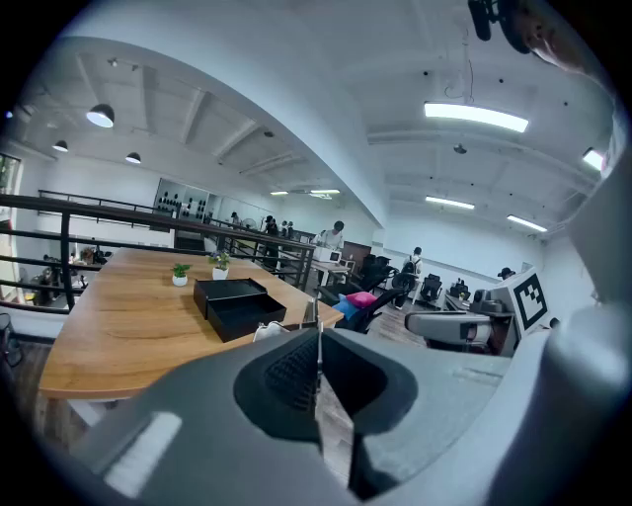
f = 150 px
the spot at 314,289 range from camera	3.32 metres.
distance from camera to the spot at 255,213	5.66 metres.
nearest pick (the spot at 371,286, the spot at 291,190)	The spot at 371,286.
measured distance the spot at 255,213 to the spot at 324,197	2.83 metres.
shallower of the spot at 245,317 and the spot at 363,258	The spot at 245,317.
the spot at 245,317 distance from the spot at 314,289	2.92 metres.
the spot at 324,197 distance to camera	5.24 metres.
